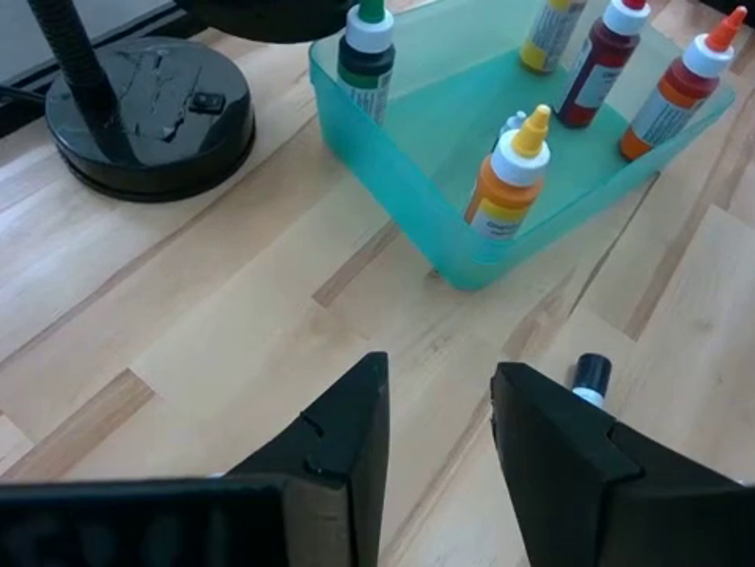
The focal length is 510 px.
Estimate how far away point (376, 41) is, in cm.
29.2
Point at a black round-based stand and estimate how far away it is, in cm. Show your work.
Location: (156, 142)
Edges: (54, 136), (251, 103)
Span in the image = √((251 − 54)² + (136 − 103)²) = 200 px
Actual span ≈ 11.9 cm
Depth = focal length × actual span / span in the image = 510 × 11.9 / 200 = 30.3 cm
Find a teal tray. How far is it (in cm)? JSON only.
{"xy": [461, 85], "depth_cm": 41.7}
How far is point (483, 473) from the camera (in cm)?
26.9
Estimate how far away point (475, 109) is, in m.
0.41
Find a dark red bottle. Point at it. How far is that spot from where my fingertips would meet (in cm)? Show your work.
Where the fingertips would meet: at (448, 377), depth ≈ 11.0 cm
Dark red bottle: at (611, 41), depth ≈ 34.8 cm
Forward = object depth − fingertip depth = 34.8 − 11.0 = 23.8 cm
Right of the fingertips ≈ 13.5 cm
Down from the fingertips ≈ -18.9 cm
Total distance = √(forward² + right² + down²) = √(23.8² + 13.5² + (-18.9)²) = 33.3 cm
